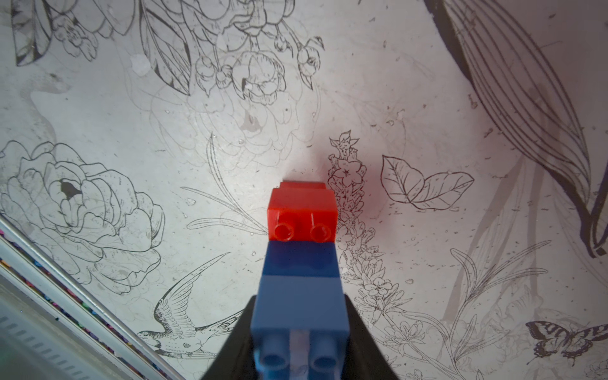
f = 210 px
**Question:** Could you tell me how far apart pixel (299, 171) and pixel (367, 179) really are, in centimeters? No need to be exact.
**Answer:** About 5 cm.

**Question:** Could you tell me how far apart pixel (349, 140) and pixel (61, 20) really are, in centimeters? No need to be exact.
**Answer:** About 18 cm.

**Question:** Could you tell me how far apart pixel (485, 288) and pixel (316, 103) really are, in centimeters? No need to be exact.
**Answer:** About 21 cm.

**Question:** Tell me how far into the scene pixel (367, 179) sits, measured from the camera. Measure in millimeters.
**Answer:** 151 mm or so.

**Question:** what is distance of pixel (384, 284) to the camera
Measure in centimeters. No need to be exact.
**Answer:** About 19 cm.

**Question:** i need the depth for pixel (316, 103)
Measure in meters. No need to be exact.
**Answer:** Close to 0.13 m.

